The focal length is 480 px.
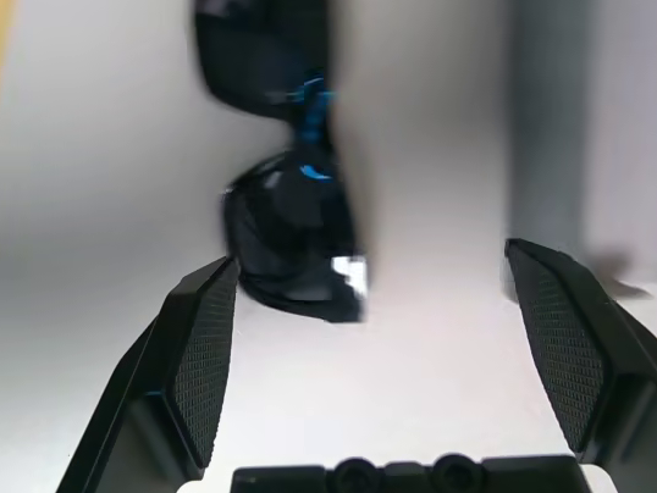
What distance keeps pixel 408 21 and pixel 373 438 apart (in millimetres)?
182

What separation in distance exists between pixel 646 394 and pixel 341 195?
129 millimetres

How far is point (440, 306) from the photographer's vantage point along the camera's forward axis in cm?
21.4

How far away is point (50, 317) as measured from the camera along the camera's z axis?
19.2 cm

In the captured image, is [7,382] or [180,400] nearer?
[180,400]

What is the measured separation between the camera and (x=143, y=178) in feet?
0.618

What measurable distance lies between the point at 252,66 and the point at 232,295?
0.329 feet

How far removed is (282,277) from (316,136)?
0.057 metres

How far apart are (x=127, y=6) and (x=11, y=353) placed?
0.142 meters

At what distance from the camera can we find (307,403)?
0.212m

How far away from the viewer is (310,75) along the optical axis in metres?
0.184

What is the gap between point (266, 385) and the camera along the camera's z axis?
208mm

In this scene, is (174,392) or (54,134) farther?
(54,134)

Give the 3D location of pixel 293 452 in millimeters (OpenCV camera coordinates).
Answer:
(-15, 92, 215)

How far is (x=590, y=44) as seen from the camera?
0.202 metres

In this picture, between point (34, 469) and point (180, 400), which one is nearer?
point (180, 400)

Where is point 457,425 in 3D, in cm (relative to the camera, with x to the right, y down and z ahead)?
(6.0, 8.4, 22.4)

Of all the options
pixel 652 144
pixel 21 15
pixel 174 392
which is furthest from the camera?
pixel 652 144

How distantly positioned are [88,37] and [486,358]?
0.696 ft

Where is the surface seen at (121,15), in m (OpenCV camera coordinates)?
(-0.077, -0.087, 0.178)

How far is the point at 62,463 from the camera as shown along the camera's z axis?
20.1cm

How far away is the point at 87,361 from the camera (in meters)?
0.196

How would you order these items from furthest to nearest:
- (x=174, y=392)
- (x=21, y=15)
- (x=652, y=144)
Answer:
(x=652, y=144) > (x=21, y=15) > (x=174, y=392)
